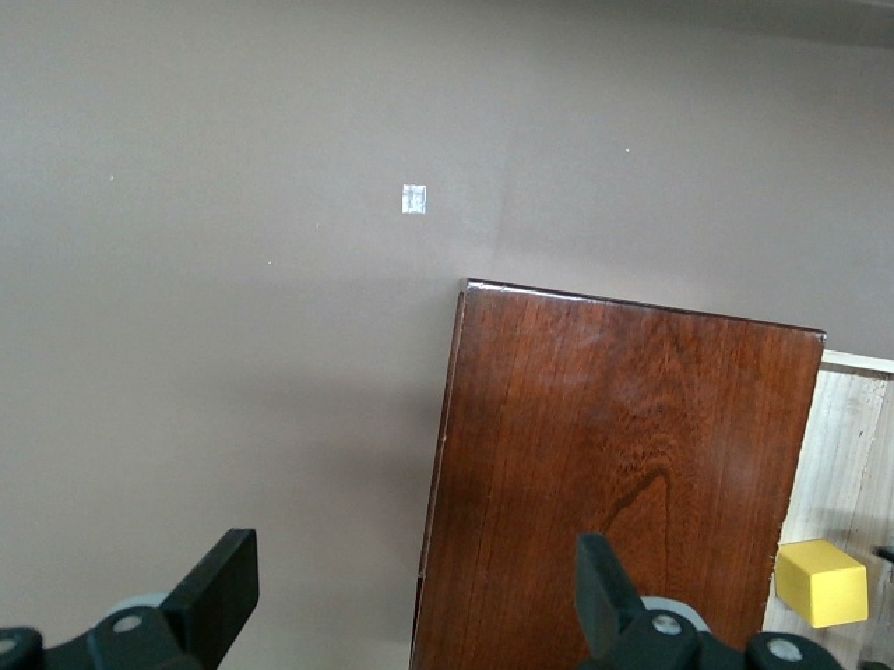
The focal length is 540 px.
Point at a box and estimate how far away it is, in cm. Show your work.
Location: (616, 476)
Edge pixels: (435, 473), (780, 524)
Apparent span = sqrt((780 - 435)^2 + (524 - 473)^2) = 349 px
Physical span: about 25.6 cm
Depth = focal length * physical span / apparent span = 540 * 25.6 / 349 = 39.6 cm
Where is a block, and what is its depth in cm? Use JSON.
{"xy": [823, 582], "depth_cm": 44.5}
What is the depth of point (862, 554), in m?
0.481
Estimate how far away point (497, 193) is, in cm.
56.9
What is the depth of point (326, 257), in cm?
57.2
